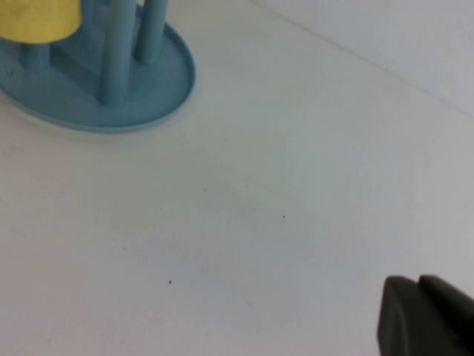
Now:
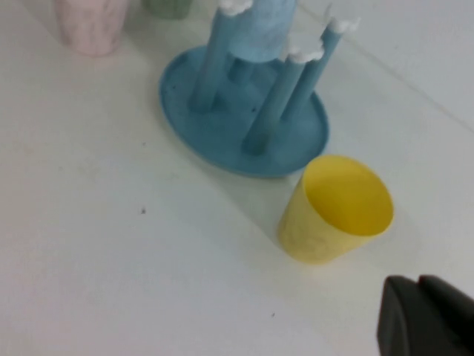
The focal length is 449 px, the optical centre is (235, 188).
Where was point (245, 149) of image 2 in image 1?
[102, 101]
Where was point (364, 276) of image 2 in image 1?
[267, 207]
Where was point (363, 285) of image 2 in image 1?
[267, 216]
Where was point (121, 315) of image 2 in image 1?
out of view
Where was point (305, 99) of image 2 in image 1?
[158, 34]
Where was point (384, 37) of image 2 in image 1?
out of view
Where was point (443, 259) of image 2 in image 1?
[340, 171]
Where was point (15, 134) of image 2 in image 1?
out of view
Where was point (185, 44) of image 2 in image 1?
out of view
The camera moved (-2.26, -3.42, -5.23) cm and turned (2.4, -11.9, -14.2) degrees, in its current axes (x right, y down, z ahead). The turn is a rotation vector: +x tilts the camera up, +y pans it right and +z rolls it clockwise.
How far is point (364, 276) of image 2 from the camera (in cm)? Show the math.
Match in image 1: (267, 207)
Lens distortion: small
Without the rotation = (267, 207) rotated by (-2.4, 11.9, 14.2) degrees = (354, 246)
Shift in y = 246 − 276 = -30 px
Pixels from centre = 246 − 188 = 58 px
Depth = (focal length × move down − pixels from centre × move ahead) / shift = (449 × (-3.42) − 58 × (-5.23)) / (-30) = (-1535.58 − (-303.34)) / (-30) = -1232.24 / (-30) = 41.1 cm
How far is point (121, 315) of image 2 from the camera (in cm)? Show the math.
Match in image 1: out of view, so can't triangulate
Depth by eye ≈ 34.1 cm
